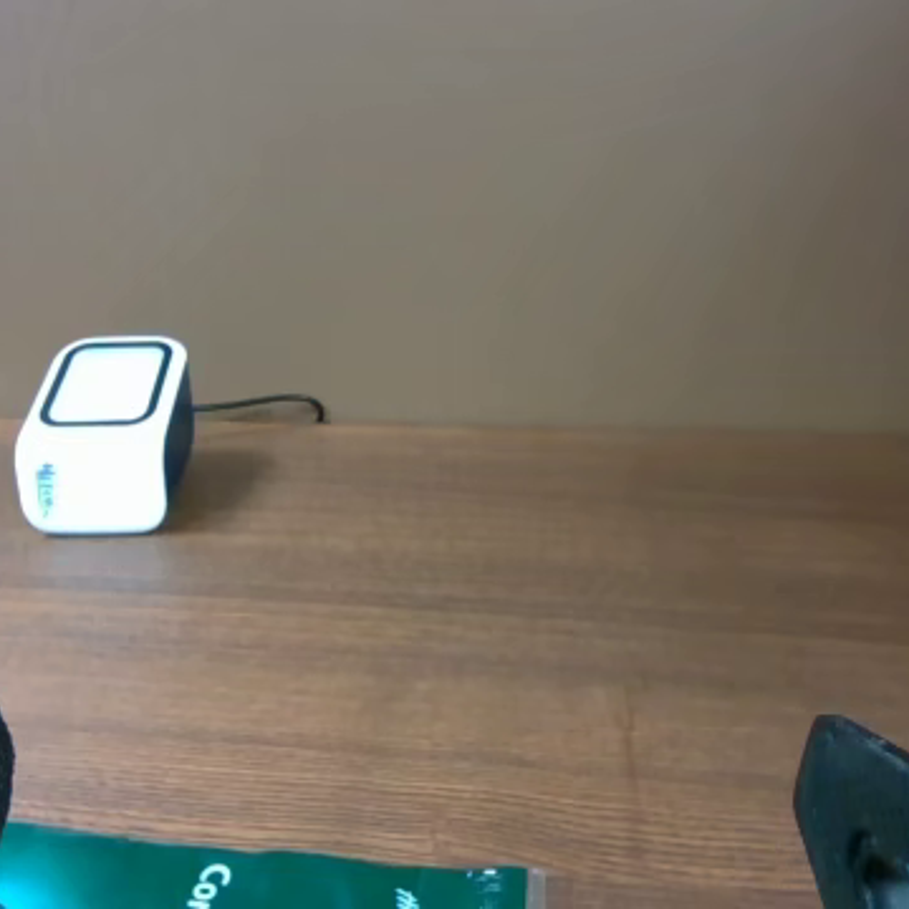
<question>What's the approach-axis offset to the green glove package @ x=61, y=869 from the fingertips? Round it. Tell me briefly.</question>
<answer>0.12 m forward.</answer>
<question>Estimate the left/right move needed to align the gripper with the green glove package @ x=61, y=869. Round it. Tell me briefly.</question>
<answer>Close to 0.12 m left.</answer>
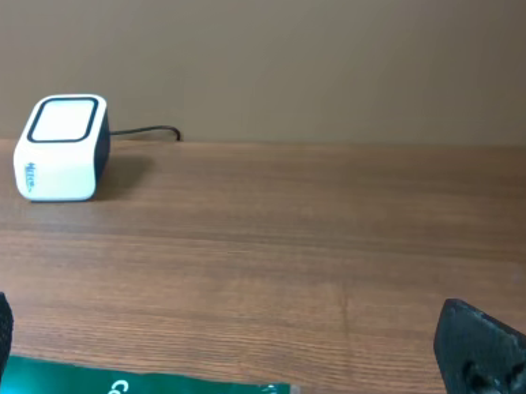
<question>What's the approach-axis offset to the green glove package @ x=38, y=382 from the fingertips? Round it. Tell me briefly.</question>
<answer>0.12 m forward.</answer>
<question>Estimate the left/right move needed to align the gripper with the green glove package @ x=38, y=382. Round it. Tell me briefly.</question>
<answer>Close to 0.12 m left.</answer>
